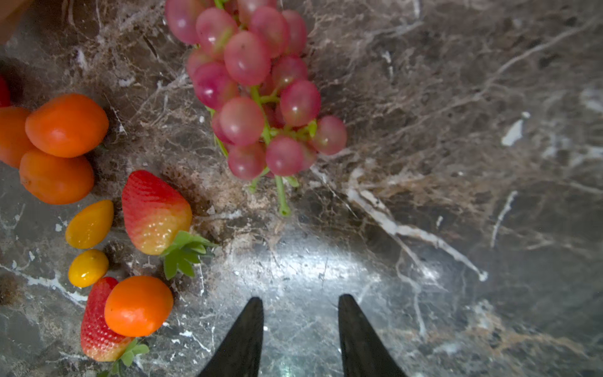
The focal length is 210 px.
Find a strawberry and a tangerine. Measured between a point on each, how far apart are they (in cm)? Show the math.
Strawberry: pixel (158, 215), depth ≈ 12.6 cm
Tangerine: pixel (139, 304), depth ≈ 14.5 cm
Gap in the image plane ≈ 6.5 cm
Depth gap = 14.5 − 12.6 = 1.9 cm
Total distance = √(gap in the image plane² + depth gap²) = √(6.5² + 1.9²) = 6.8 cm
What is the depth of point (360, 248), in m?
0.125
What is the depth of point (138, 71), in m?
0.149
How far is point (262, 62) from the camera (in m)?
0.085
